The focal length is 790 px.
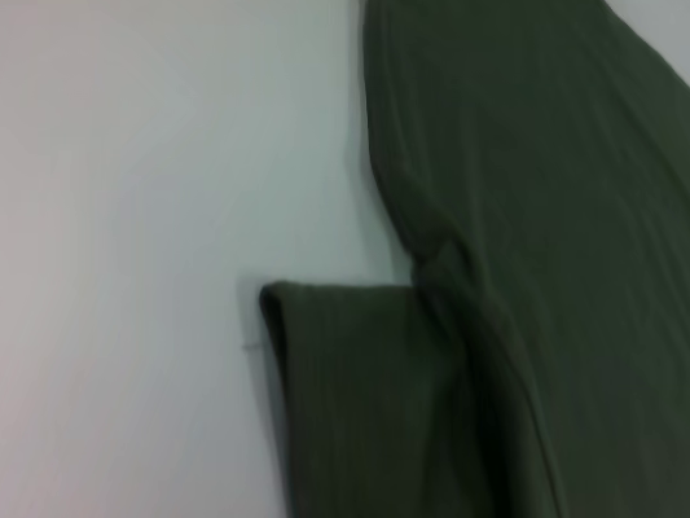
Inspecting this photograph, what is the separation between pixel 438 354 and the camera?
0.856ft

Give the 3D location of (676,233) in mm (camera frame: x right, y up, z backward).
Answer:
(206, 16, -489)

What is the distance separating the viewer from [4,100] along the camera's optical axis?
19.4cm

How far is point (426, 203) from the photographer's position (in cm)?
29.9

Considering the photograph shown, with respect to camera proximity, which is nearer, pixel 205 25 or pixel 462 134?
pixel 205 25

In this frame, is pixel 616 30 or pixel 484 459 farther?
pixel 616 30

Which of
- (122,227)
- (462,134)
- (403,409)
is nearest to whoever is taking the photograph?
(122,227)

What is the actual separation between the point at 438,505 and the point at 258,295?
0.08 m

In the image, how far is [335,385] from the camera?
0.22 metres

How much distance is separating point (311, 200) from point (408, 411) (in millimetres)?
74

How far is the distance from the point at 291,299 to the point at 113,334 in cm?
5.9

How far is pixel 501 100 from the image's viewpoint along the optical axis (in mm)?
404

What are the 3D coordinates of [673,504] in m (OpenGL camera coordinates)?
(0.131, -0.098, -0.316)

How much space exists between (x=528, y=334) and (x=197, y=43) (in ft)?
0.53

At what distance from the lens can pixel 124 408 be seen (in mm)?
175

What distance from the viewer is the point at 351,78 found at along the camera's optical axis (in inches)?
12.35

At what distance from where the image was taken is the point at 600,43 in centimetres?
57.6

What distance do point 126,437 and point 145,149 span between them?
0.271 feet

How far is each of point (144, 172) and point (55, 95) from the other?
29mm

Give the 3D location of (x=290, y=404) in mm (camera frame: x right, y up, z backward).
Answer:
(-14, -38, -208)

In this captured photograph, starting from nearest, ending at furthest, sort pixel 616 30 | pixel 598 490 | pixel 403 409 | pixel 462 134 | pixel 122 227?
pixel 122 227 < pixel 403 409 < pixel 598 490 < pixel 462 134 < pixel 616 30

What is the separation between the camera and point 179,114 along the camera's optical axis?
0.768 ft

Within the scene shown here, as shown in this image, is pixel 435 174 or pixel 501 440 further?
pixel 435 174
